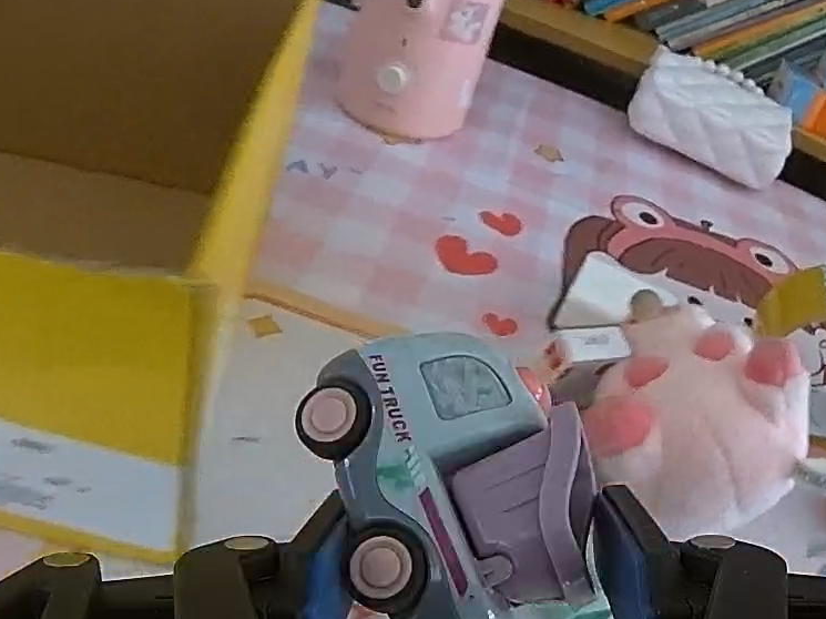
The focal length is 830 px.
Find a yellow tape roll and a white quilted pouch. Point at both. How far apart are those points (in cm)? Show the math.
Yellow tape roll: at (818, 294), depth ≈ 37.0 cm
White quilted pouch: at (702, 109), depth ≈ 58.3 cm
Gap across the image ≈ 13.9 cm
Depth gap = 58.3 - 37.0 = 21.3 cm
Straight-line distance = √(gap across the image² + depth gap²) = √(13.9² + 21.3²) = 25.4 cm
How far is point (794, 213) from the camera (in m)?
0.62
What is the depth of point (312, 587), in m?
0.10
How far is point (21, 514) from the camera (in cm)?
22.0
